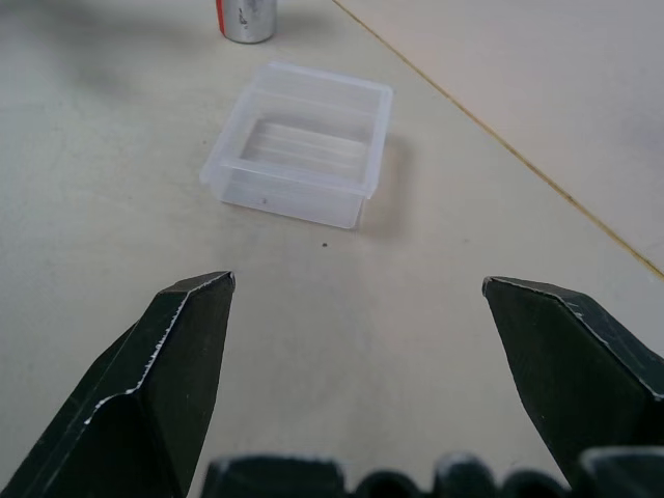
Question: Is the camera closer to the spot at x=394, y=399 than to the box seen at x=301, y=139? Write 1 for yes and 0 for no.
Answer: 1

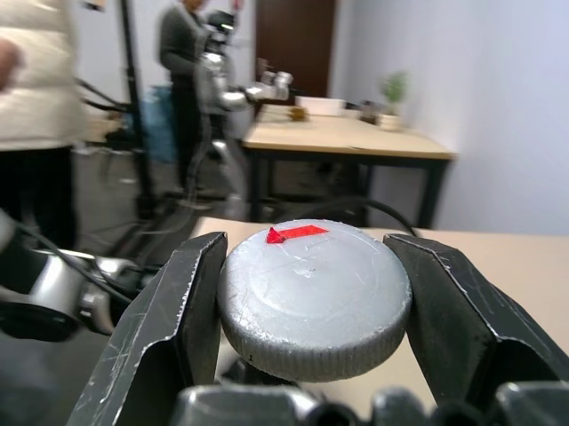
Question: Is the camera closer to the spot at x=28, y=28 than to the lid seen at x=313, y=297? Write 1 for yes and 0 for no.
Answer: 0

